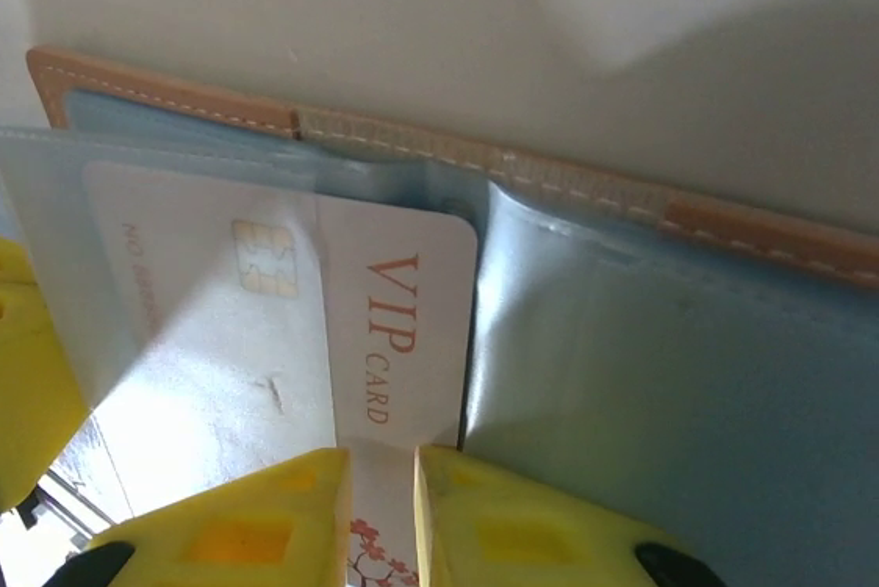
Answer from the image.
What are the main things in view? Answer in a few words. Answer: A card, a clear-sleeved holder with brown trim, and yellow gripper fingers
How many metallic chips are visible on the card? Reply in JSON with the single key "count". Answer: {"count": 1}
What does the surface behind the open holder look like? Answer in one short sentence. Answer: It is a plain, light greyish surface.
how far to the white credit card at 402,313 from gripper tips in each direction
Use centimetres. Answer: Right by 0 cm, up by 3 cm, back by 0 cm
